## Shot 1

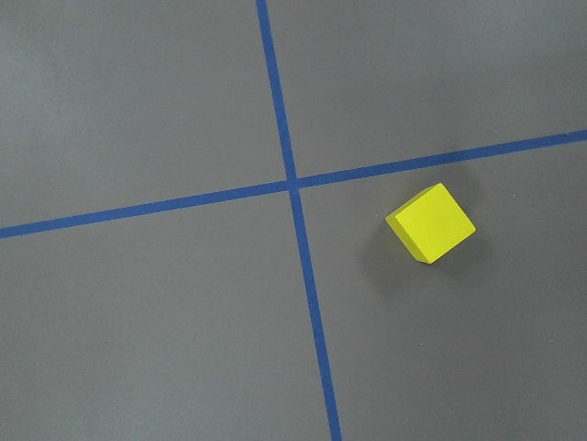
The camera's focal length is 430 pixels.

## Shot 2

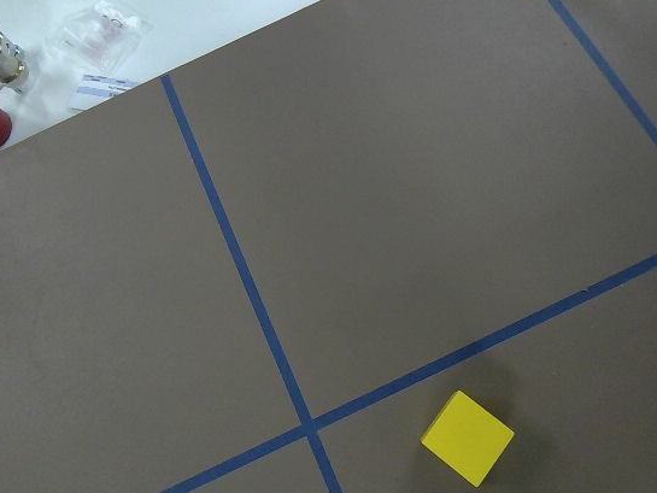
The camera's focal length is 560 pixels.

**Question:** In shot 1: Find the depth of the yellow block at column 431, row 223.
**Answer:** 14.6 inches

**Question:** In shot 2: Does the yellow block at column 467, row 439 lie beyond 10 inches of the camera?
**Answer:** yep

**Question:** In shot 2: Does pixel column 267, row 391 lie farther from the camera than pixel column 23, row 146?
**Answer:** nope

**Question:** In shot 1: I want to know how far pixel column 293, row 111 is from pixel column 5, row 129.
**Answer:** 11.6 inches

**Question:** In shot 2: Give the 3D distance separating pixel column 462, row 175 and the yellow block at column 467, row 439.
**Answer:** 9.5 inches

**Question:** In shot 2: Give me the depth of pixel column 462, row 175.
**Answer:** 21.0 inches

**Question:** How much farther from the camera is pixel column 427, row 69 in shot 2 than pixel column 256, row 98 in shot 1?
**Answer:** 5.6 inches

